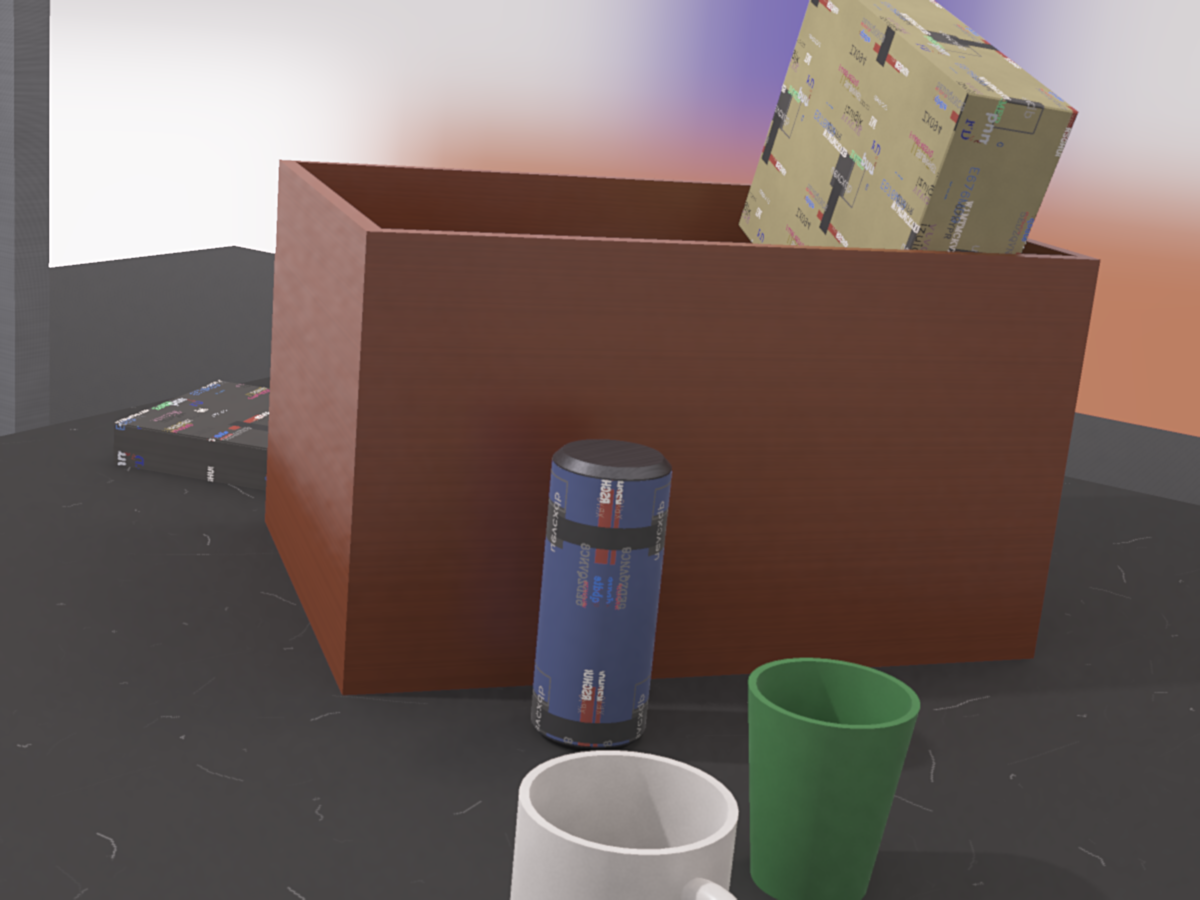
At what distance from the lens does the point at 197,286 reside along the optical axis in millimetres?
6024

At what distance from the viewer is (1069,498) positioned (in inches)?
48.90

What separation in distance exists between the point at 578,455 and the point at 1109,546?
53.6 centimetres

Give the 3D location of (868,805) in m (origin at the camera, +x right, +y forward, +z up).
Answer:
(0.100, 0.630, -0.133)

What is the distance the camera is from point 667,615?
839 millimetres

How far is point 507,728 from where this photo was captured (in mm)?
775

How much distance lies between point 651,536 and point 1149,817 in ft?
0.832

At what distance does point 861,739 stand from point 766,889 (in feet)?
0.261

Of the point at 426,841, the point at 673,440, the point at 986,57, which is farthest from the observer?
the point at 986,57

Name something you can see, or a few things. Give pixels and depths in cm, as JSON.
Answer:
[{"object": "can", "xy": [600, 593], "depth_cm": 73.4}]

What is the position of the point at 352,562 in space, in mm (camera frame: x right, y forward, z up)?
(-114, 777, -52)

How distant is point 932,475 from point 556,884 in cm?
41.0

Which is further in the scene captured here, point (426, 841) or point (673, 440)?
point (673, 440)

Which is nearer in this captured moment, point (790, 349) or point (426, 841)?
point (426, 841)

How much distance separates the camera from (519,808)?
539 mm

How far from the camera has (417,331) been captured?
756 mm

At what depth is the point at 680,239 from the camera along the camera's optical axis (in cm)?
105.7

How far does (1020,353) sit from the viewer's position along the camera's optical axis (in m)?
0.862
